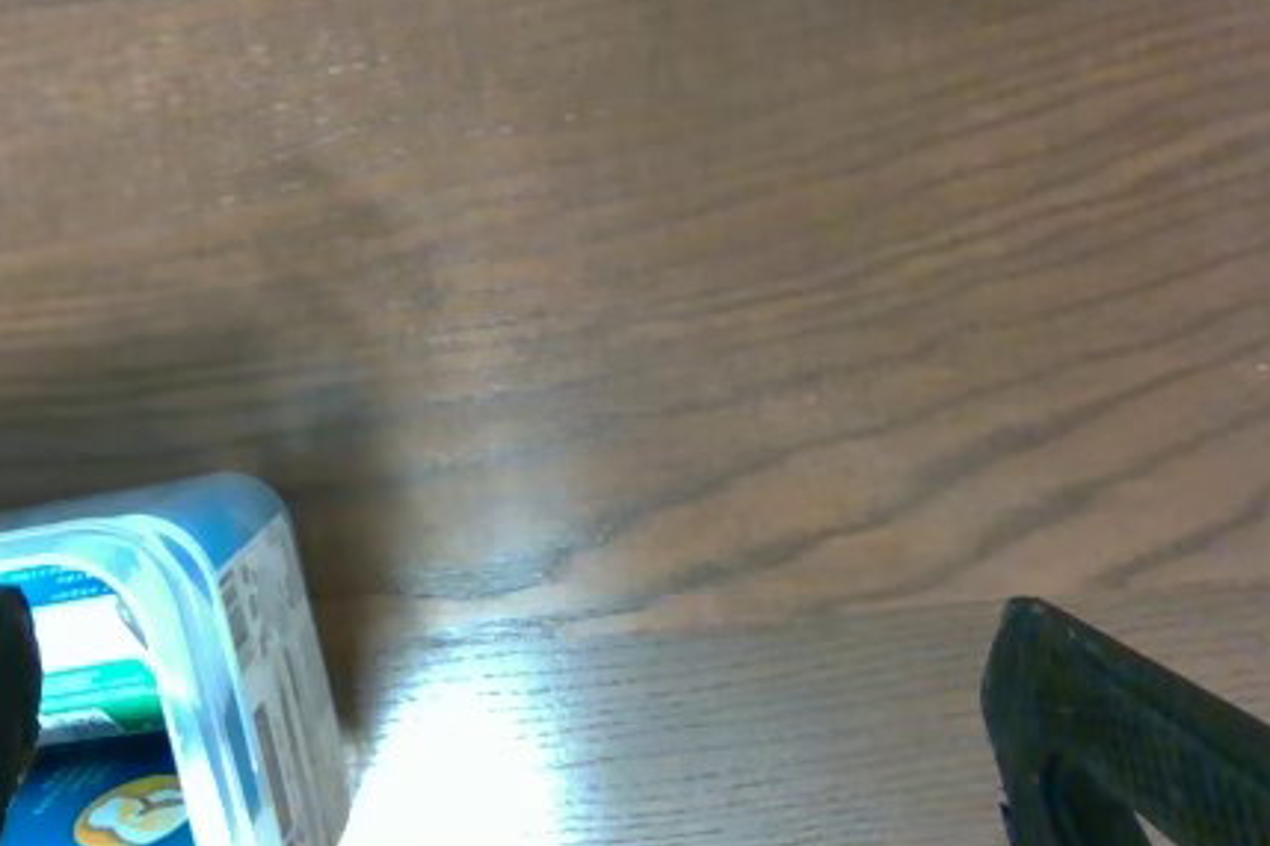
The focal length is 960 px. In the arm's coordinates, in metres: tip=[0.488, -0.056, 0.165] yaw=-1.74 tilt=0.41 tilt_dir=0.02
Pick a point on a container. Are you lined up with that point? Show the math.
Container: at (152, 572)
Spot straight below the gripper: (564, 430)
Offset right in the picture ≈ -0.076 m
Offset up in the picture ≈ -0.016 m
Picture right, in the arm's axes = (cos(yaw), sin(yaw)) = (cos(-1.74), sin(-1.74)) = (-0.168, -0.986)
Picture up, in the arm's axes = (-sin(yaw), cos(yaw)) = (0.986, -0.168)
Move = offset right × picture right + offset up × picture up = -0.076 × (-0.168, -0.986) + (-0.016) × (0.986, -0.168) = (-0.003, 0.078) m
Target = tip + move = (0.488, -0.056) + (-0.003, 0.078) = (0.485, 0.022) m
Length of the move = √((-0.003)² + 0.078²) = 0.078 m
Lined up (within 0.02 m)? 0.078 ≥ 0.02, so no
